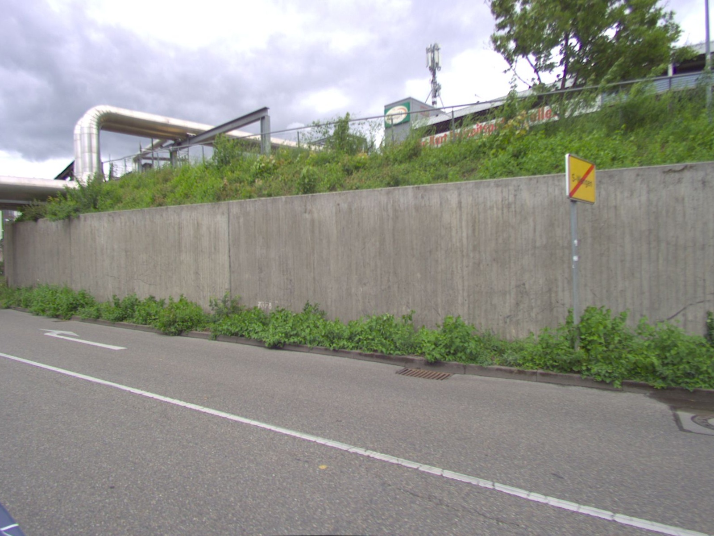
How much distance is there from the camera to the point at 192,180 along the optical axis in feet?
52.0

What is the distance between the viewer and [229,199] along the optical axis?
12329 millimetres

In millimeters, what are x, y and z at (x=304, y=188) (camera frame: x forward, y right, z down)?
(10693, -1276, -1871)

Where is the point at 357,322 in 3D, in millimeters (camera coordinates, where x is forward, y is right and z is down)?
(9603, -13, 1142)

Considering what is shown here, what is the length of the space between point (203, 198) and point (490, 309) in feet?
31.6

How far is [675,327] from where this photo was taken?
6784 millimetres

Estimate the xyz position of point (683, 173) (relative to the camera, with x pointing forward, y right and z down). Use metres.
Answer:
(6.71, 4.66, -1.32)

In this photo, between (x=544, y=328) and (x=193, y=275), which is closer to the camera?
(x=544, y=328)

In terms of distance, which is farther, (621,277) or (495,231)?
(495,231)

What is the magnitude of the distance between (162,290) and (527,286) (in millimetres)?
10552

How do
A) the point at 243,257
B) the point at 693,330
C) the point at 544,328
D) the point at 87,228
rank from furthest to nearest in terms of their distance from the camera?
the point at 87,228
the point at 243,257
the point at 544,328
the point at 693,330

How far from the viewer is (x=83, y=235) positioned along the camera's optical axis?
54.2ft

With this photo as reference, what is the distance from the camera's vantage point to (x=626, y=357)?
6.22 metres

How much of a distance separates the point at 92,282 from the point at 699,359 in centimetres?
1754

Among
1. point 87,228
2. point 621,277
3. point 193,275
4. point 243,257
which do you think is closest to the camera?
point 621,277

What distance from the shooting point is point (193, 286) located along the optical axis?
41.1 ft

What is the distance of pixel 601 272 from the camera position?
7293 millimetres

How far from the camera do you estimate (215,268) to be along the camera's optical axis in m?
12.0

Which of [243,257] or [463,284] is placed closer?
[463,284]

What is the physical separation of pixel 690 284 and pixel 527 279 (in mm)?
2161

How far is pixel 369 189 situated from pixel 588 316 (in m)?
4.97

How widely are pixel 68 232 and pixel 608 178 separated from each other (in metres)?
18.8

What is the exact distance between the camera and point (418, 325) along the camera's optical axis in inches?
351
